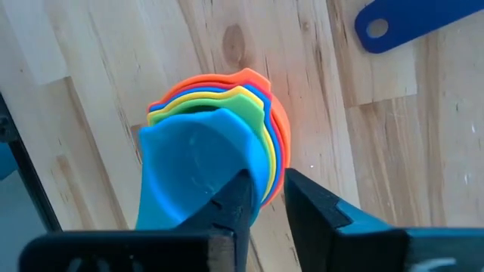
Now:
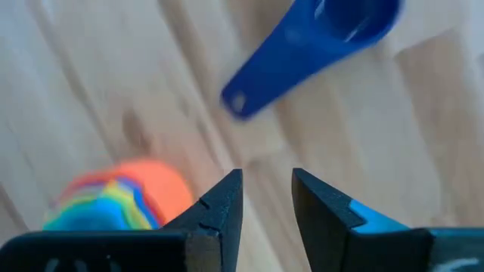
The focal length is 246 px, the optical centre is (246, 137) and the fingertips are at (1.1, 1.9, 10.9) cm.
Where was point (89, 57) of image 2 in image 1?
out of view
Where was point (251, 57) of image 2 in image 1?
out of view
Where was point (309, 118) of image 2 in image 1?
[463, 59]
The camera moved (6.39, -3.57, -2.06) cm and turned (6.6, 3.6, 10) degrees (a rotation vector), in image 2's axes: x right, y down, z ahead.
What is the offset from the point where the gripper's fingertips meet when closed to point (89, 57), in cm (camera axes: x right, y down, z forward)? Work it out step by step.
Match in image 1: out of view, so can't triangulate
Estimated depth ~ 19.4 cm
Right of the camera ~ -12.6 cm
Down from the camera ~ -6.4 cm
Offset = (right, down, depth) - fingertips = (-12.6, -6.4, 19.4) - (1.1, 1.9, 10.9) = (-13.7, -8.3, 8.5) cm
If I closed now, would that point be between the fingertips? no
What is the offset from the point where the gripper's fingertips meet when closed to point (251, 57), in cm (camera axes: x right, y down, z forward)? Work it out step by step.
Match in image 1: out of view, so can't triangulate
Estimated depth ~ 15.9 cm
Right of the camera = (x - centre x) * depth / focal length = (251 - 246) * 15.9 / 246 = 0.3 cm
Down from the camera = (y - centre y) * depth / focal length = (57 - 137) * 15.9 / 246 = -5.2 cm
Offset = (right, down, depth) - fingertips = (0.3, -5.2, 15.9) - (1.1, 1.9, 10.9) = (-0.8, -7.1, 5.0) cm
If I closed now, would that point be between the fingertips? no
